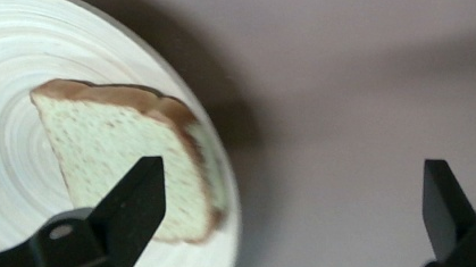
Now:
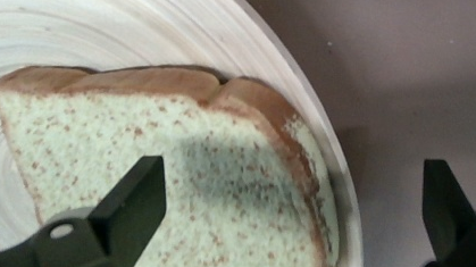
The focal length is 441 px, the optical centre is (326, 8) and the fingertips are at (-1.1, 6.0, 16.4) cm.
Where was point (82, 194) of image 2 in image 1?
[84, 159]
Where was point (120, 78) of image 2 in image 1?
[102, 93]
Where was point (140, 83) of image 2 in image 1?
[111, 97]
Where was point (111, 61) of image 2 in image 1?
[99, 80]
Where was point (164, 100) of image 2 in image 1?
[122, 109]
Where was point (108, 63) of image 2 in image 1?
[97, 80]
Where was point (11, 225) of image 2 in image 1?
[43, 181]
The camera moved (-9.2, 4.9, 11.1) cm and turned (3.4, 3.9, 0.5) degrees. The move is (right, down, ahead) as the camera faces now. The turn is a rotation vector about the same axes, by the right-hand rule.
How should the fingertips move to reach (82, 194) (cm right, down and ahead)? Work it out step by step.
In image 1: (84, 159)
Lens distortion: small
Corrected for the turn = (84, 159) rotated by (-3.4, -3.9, -0.5) degrees = (39, 198)
Parallax in x = 39 - 82 = -43 px
Pixels from centre = 39 - 326 = -287 px
Depth = (focal length * move right - pixels from centre * move ahead) / parallax = (441 * (-9.2) - (-287) * 11.1) / (-43) = (-4057.2 - (-3185.7)) / (-43) = -871.5 / (-43) = 20.3 cm
Right of the camera = (x - centre x) * depth / focal length = (82 - 326) * 20.3 / 441 = -11.2 cm
Down from the camera = (y - centre y) * depth / focal length = (194 - 8) * 20.3 / 441 = 8.6 cm
From the fingertips = (right, down, depth) - fingertips = (-11.2, 8.6, 20.3) - (-1.1, 6.0, 16.4) = (-10.1, 2.6, 3.9) cm
Between the fingers? no
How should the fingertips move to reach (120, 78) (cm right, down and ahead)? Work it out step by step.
In image 1: (102, 93)
Lens distortion: small
Corrected for the turn = (102, 93) rotated by (-3.4, -3.9, -0.5) degrees = (60, 127)
Parallax in x = 60 - 120 = -60 px
Pixels from centre = 60 - 326 = -266 px
Depth = (focal length * move right - pixels from centre * move ahead) / parallax = (441 * (-9.2) - (-266) * 11.1) / (-60) = (-4057.2 - (-2952.6)) / (-60) = -1104.6 / (-60) = 18.4 cm
Right of the camera = (x - centre x) * depth / focal length = (120 - 326) * 18.4 / 441 = -8.6 cm
Down from the camera = (y - centre y) * depth / focal length = (78 - 8) * 18.4 / 441 = 2.9 cm
From the fingertips = (right, down, depth) - fingertips = (-8.6, 2.9, 18.4) - (-1.1, 6.0, 16.4) = (-7.5, -3.1, 2.0) cm
Between the fingers? no
